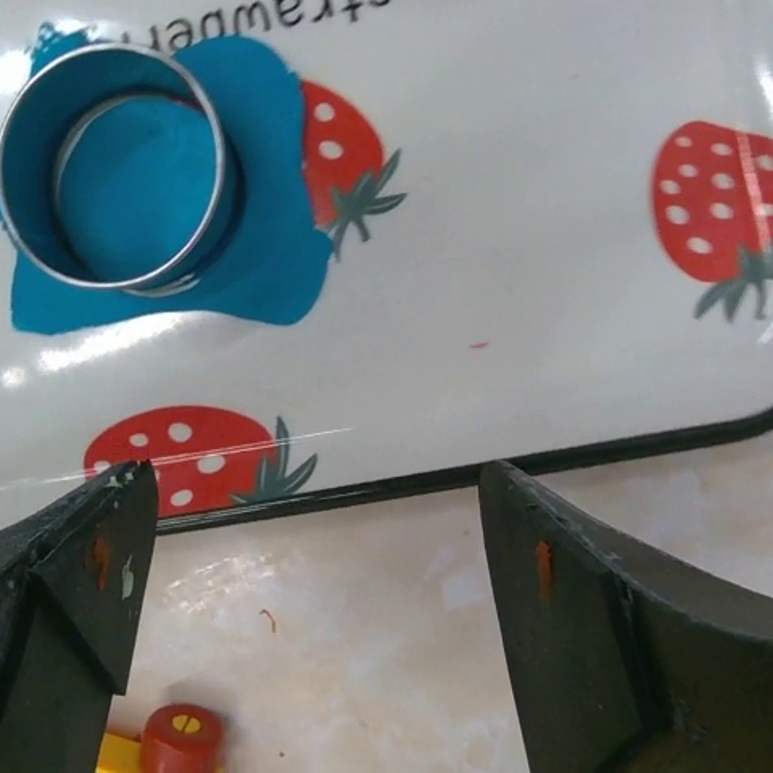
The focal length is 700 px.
Q: If the gripper sweeps from the far right of the camera view to the far left, does it pass the cookie cutter before or after passing its current position?
A: after
Q: From the camera's perspective, should a hand pushing the cookie cutter sideways away from the gripper start on its left or right side?
A: right
